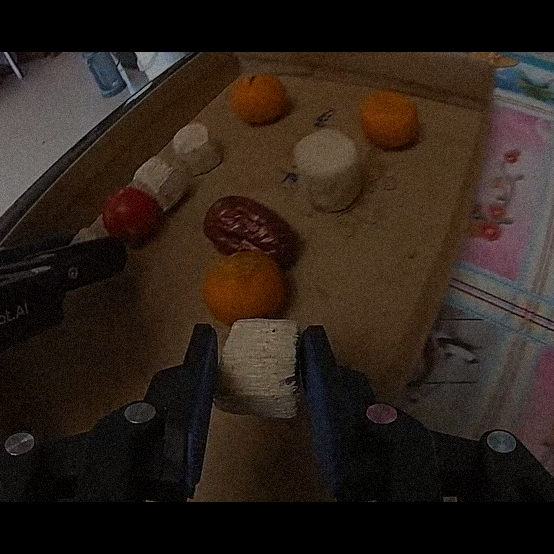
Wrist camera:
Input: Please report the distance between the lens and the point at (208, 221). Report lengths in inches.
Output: Approx. 7.2 in
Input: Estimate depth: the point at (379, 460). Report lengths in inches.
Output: Approx. 2.9 in
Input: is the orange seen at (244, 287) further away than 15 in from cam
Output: No
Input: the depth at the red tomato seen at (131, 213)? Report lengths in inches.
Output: Approx. 7.7 in
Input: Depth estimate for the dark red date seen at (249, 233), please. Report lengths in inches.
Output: Approx. 6.8 in
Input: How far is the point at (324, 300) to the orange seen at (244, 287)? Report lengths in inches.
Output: Approx. 1.5 in
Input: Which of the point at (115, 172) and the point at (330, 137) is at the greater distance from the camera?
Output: The point at (115, 172)
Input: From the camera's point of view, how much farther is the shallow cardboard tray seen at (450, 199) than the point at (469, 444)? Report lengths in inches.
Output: Approx. 4.3 in
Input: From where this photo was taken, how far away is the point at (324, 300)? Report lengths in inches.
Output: Approx. 6.7 in
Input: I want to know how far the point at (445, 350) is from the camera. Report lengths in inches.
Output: Approx. 5.9 in
